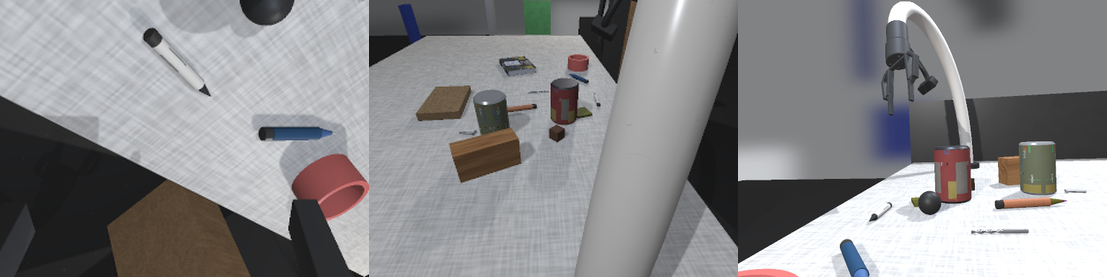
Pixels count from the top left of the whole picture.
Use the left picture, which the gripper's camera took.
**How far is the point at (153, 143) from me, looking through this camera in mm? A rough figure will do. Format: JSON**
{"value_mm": 382}

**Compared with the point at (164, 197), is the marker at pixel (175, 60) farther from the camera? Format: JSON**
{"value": false}

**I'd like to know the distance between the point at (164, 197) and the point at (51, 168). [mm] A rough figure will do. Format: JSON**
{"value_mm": 463}

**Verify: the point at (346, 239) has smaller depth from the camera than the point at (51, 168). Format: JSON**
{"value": true}

